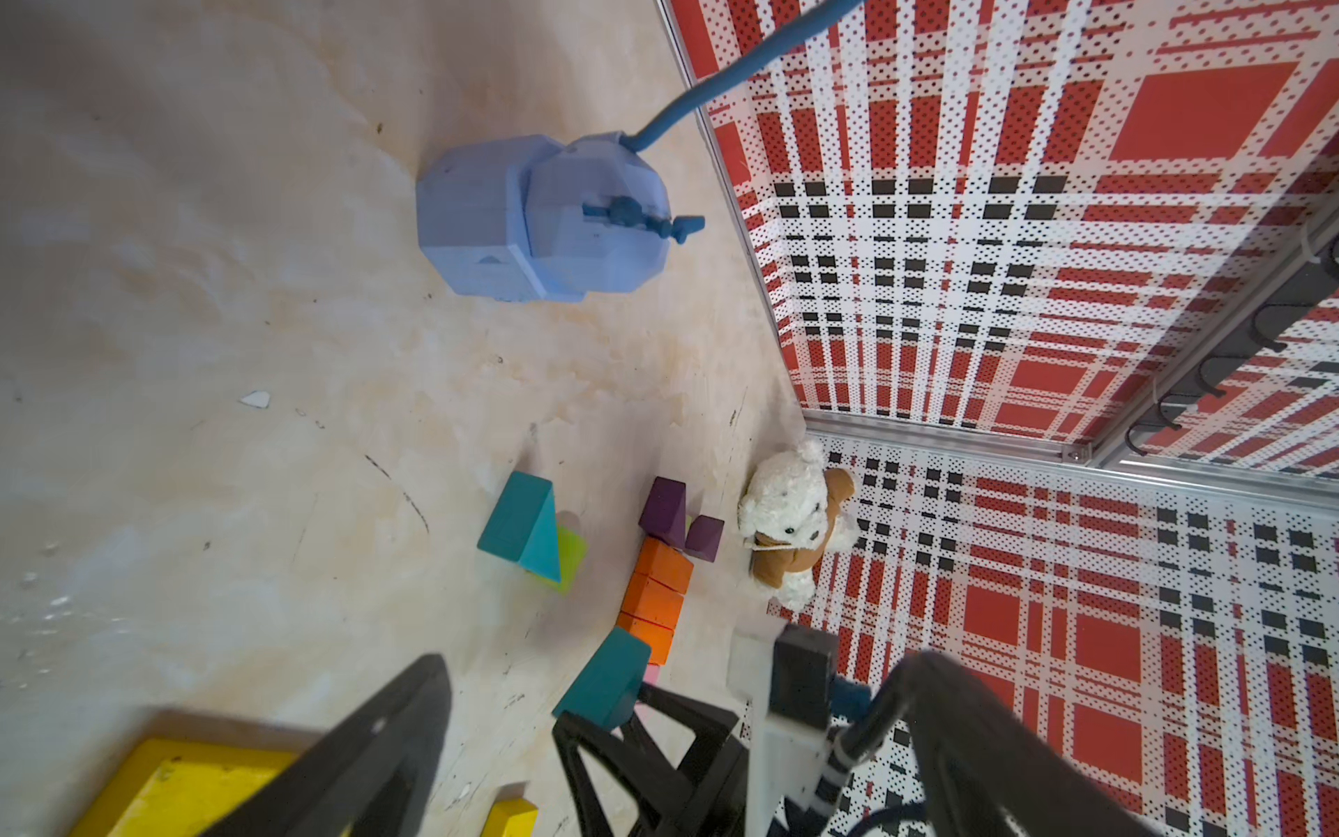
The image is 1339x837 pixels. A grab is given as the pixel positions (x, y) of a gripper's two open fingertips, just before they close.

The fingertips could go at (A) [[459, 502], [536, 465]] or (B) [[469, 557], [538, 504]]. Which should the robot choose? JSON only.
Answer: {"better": "B", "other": "slips"}

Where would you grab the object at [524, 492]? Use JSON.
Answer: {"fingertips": [[507, 608], [522, 441]]}

